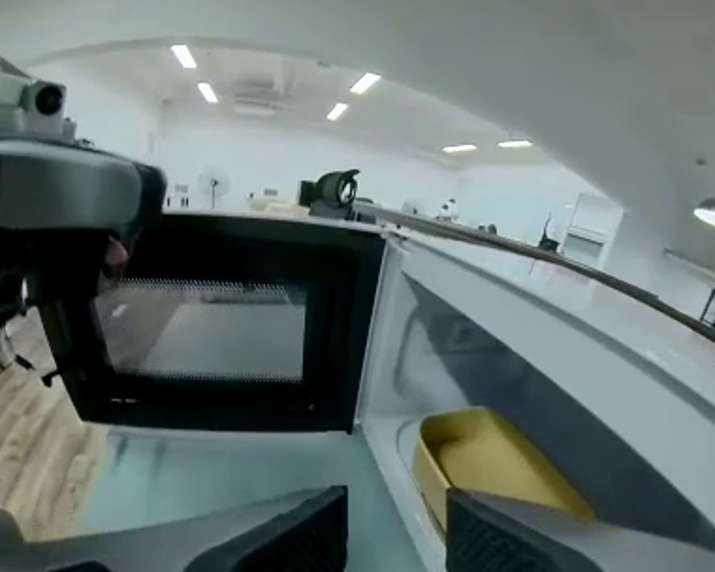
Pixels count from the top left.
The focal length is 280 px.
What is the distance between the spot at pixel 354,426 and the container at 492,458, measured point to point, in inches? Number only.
6.8
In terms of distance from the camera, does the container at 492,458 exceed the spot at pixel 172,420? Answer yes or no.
no
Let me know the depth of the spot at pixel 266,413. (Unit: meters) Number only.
0.305
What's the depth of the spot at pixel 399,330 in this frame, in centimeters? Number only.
27.8
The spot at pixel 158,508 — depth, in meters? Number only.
0.197
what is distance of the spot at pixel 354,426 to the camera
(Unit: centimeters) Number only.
32.8
